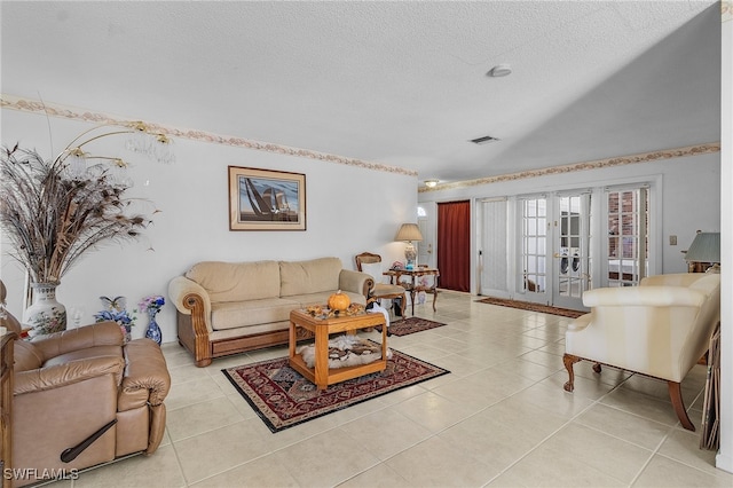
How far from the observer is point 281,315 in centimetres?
376

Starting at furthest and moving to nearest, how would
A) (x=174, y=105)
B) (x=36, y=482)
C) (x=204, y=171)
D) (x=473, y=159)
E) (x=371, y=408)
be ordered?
1. (x=473, y=159)
2. (x=204, y=171)
3. (x=174, y=105)
4. (x=371, y=408)
5. (x=36, y=482)

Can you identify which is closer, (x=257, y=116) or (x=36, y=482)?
(x=36, y=482)

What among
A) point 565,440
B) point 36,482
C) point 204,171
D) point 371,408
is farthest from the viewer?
point 204,171

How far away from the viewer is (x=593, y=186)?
556 cm

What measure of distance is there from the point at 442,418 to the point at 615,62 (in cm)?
281

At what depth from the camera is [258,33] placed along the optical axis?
2.19 m

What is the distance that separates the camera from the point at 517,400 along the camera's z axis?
2602 mm

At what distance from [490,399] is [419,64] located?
254 cm

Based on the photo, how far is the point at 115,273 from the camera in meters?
3.62

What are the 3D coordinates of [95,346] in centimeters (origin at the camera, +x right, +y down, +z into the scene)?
(-175, 66, 226)

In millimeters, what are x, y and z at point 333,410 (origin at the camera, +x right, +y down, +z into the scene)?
(-229, 1168, 2449)

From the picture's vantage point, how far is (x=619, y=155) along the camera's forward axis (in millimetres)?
5191

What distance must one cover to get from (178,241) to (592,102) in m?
4.52

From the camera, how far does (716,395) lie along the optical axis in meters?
1.94

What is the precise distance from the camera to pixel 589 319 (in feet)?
9.84

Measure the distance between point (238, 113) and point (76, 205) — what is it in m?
1.64

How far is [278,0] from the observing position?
1891mm

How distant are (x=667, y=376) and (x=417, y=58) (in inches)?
106

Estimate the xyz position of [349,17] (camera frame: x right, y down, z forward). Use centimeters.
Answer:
(-10, -132, 203)

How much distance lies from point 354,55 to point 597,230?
5.04 metres

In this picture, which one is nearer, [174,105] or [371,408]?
[371,408]
